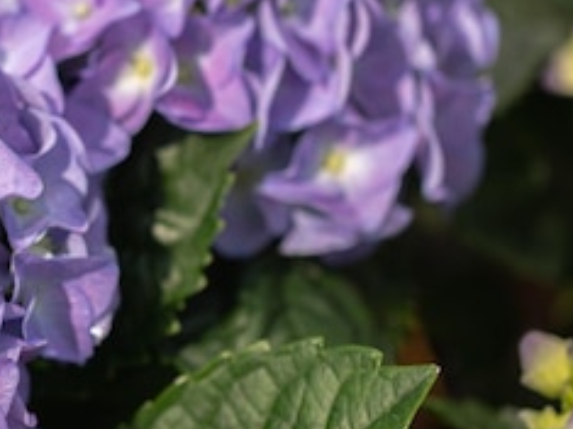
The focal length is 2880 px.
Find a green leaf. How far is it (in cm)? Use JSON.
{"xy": [167, 225], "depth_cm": 70.0}
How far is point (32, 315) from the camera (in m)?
0.64
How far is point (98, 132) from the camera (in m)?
0.68
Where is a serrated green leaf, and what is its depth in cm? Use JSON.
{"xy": [286, 310], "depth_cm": 72.2}
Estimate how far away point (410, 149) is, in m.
0.70
